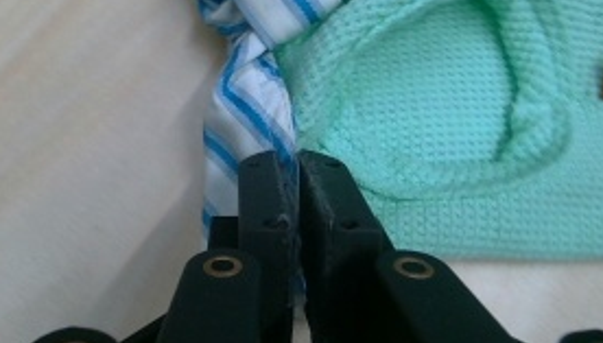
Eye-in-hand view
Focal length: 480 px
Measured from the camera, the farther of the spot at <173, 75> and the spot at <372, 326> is the spot at <173, 75>.
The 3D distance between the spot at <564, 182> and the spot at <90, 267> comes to 11.0 centimetres.
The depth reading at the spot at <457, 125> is 11.5 centimetres.
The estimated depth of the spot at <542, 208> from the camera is 10.7 centimetres.
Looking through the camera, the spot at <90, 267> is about 11.1 centimetres away.
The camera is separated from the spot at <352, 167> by 10.3 centimetres.
